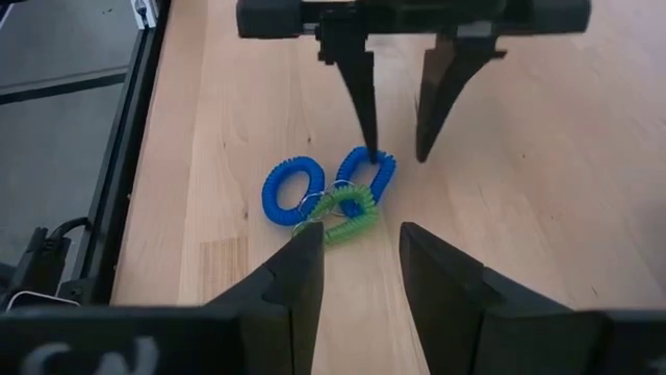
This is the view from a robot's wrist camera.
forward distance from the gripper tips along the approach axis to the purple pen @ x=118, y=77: Not in view.
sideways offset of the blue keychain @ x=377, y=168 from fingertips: 2 centimeters to the right.
